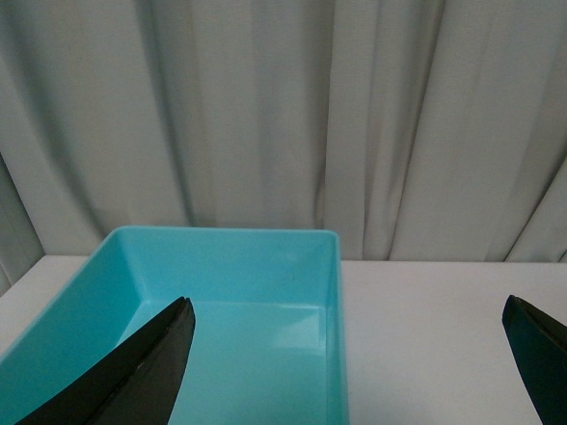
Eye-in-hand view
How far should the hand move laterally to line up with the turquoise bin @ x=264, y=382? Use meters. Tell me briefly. Probably 0.051 metres to the left.
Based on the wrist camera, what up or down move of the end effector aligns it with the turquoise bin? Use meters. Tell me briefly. Target offset 0.253 metres down.
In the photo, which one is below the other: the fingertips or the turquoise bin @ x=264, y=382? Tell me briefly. In the photo, the turquoise bin @ x=264, y=382 is below the fingertips.
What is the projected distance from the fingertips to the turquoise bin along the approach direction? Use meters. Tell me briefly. The turquoise bin: 0.166 metres.
